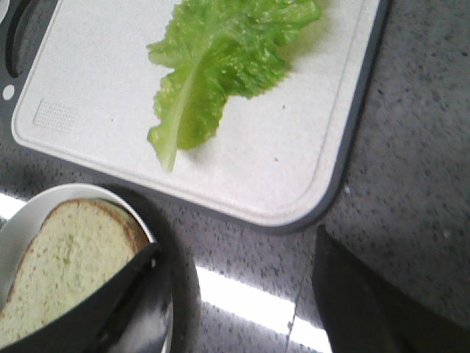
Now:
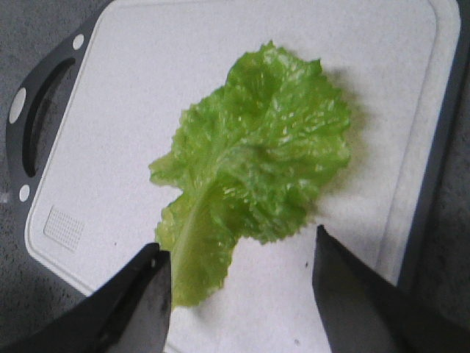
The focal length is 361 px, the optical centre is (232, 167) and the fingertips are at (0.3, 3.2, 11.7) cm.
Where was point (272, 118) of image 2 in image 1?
out of view
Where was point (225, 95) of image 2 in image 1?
out of view
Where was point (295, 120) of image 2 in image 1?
out of view
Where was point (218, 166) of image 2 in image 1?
[213, 36]
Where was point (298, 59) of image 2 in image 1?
out of view
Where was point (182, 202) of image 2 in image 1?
[178, 73]
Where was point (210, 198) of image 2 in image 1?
[205, 65]
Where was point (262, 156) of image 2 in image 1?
[252, 22]
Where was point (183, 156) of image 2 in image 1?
[178, 38]
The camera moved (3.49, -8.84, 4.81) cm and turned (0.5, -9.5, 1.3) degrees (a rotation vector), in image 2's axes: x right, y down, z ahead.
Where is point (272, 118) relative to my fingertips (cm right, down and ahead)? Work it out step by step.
In image 1: out of view, so can't triangulate
Estimated depth ≈ 19.0 cm
Right of the camera = (x − centre x) × depth / focal length = (272 − 232) × 19.0 / 361 = 2.1 cm
Down from the camera = (y − centre y) × depth / focal length = (118 − 167) × 19.0 / 361 = -2.6 cm
From the fingertips = (right, down, depth) − fingertips = (2.1, -2.6, 19.0) − (0.3, 3.2, 11.7) = (1.8, -5.8, 7.3) cm
If I closed now, would that point be between the fingertips? no
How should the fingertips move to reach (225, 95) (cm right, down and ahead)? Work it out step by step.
In image 1: out of view, so can't triangulate
Estimated depth ≈ 22.1 cm
Right of the camera = (x − centre x) × depth / focal length = (225 − 232) × 22.1 / 361 = -0.4 cm
Down from the camera = (y − centre y) × depth / focal length = (95 − 167) × 22.1 / 361 = -4.4 cm
From the fingertips = (right, down, depth) − fingertips = (-0.4, -4.4, 22.1) − (0.3, 3.2, 11.7) = (-0.7, -7.6, 10.4) cm
If I closed now, would that point be between the fingertips? no
